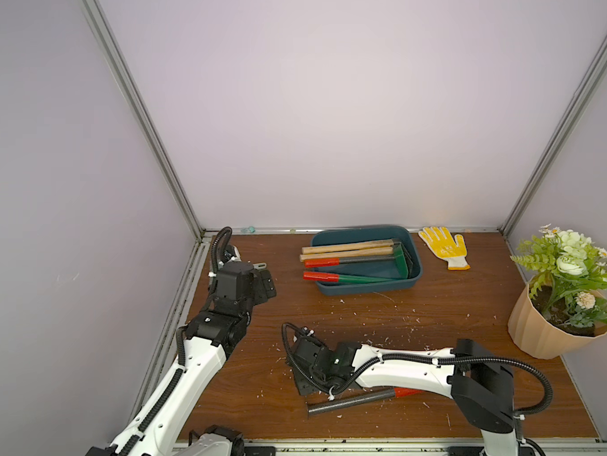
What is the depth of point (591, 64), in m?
0.817
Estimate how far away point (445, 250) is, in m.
1.172
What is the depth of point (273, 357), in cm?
92.4
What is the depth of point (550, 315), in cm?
86.7
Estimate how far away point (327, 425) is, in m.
0.806
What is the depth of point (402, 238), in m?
1.160
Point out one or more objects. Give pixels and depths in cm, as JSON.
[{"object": "green tool red grip", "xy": [401, 267], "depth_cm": 105.3}, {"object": "green artificial flower plant", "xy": [569, 275], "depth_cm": 73.8}]
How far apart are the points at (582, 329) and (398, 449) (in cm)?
55.8
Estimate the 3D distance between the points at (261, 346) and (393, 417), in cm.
41.1
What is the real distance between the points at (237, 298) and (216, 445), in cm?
28.5
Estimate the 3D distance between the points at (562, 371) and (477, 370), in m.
0.576
